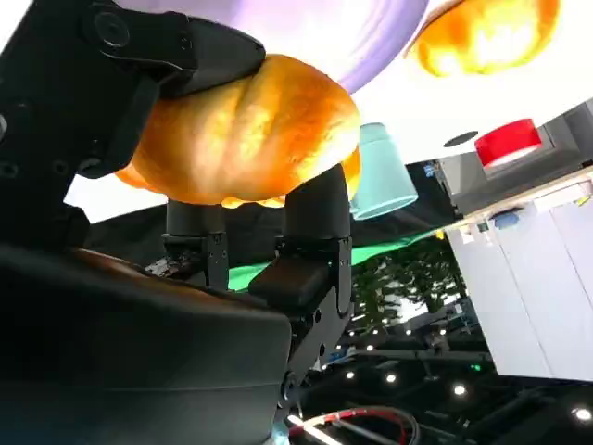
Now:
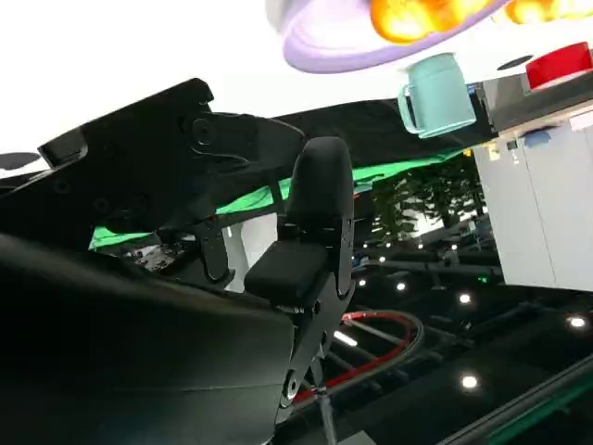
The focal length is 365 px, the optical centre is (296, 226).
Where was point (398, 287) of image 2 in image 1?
[388, 380]
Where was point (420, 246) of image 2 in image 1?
[407, 332]
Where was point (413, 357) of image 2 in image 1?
out of view
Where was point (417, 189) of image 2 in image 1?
[397, 273]
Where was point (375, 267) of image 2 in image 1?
[363, 357]
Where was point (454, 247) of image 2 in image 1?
[443, 331]
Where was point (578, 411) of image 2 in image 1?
out of view
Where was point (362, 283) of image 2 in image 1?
[350, 375]
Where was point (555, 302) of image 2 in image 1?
[555, 391]
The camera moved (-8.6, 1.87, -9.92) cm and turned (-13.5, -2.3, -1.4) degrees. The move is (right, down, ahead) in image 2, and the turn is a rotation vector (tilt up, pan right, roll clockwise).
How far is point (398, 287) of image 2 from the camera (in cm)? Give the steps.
Same point in image 1: (388, 380)
Lens distortion: small
With the camera's turn undone = (388, 380) rotated by (13.5, 2.3, 1.4) degrees = (394, 289)
Shift in x = 394 - 398 = -4 px, too small to triangulate
Estimated depth: about 514.6 cm
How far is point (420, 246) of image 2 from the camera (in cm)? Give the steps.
Same point in image 1: (407, 332)
Lens distortion: small
With the camera's turn undone = (407, 332) rotated by (13.5, 2.3, 1.4) degrees = (417, 247)
Shift in x = 417 - 420 = -3 px, too small to triangulate
Estimated depth: about 490.8 cm
